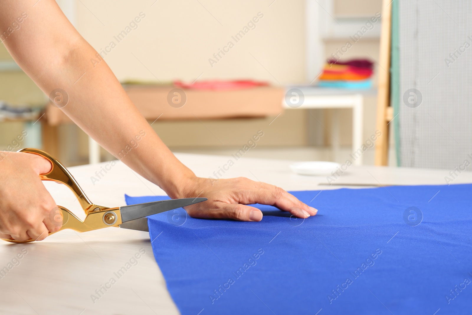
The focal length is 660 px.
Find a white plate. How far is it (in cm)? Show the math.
Location: (314, 167)
Edges: (291, 168), (340, 165)
Size in pixels = sqrt((340 - 291)**2 + (168 - 165)**2) = 49 px
True size ~ 10.0 cm
Depth = focal length * true size / size in pixels = 660 * 10.0 / 49 = 134.7 cm
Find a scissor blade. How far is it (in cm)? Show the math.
Location: (155, 207)
Edges: (121, 214), (205, 198)
Size in pixels = sqrt((205 - 121)**2 + (214 - 198)**2) = 86 px
True size ~ 10.5 cm
Depth = focal length * true size / size in pixels = 660 * 10.5 / 86 = 80.6 cm
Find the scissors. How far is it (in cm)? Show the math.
Location: (102, 212)
Edges: (20, 151), (206, 199)
Size in pixels = sqrt((206 - 20)**2 + (199 - 151)**2) = 192 px
True size ~ 23.6 cm
Depth = focal length * true size / size in pixels = 660 * 23.6 / 192 = 81.1 cm
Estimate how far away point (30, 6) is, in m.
0.948
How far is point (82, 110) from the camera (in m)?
0.953
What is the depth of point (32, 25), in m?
0.946
